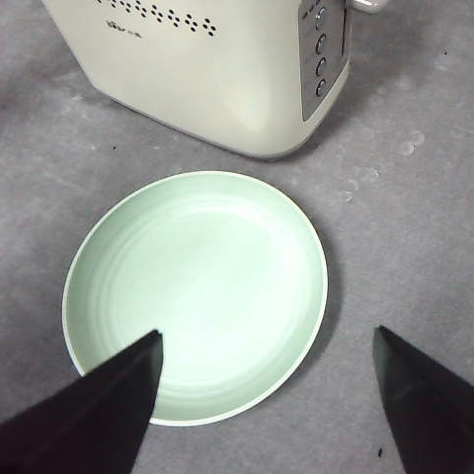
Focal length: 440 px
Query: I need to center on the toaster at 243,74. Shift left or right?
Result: left
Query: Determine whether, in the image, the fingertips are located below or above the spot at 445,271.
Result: below
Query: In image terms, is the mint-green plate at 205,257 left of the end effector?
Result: yes
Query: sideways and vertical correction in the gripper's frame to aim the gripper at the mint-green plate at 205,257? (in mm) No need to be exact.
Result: left 51 / down 76
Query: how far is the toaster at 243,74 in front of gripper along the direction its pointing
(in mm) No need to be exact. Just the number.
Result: 221
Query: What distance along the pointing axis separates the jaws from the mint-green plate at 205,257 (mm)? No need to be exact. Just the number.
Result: 229
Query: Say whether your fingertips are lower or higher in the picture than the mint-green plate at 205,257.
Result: lower
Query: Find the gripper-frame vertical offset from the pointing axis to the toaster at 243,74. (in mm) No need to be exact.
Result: up 65
